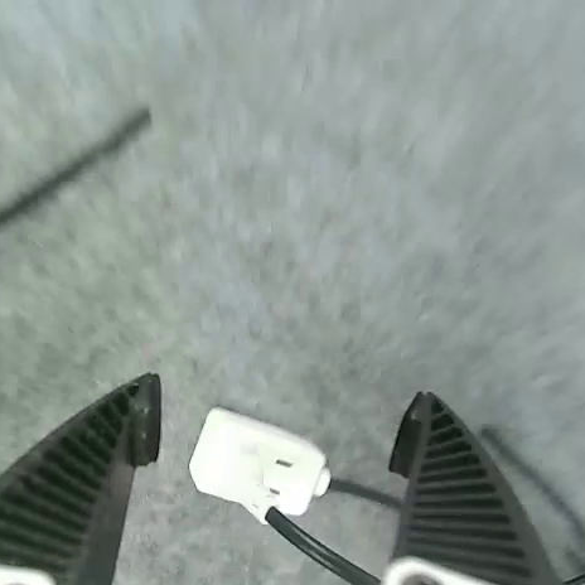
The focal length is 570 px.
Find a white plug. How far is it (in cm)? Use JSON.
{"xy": [251, 463], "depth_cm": 22.0}
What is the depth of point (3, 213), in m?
0.22
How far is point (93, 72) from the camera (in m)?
0.22
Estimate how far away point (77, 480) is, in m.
0.10
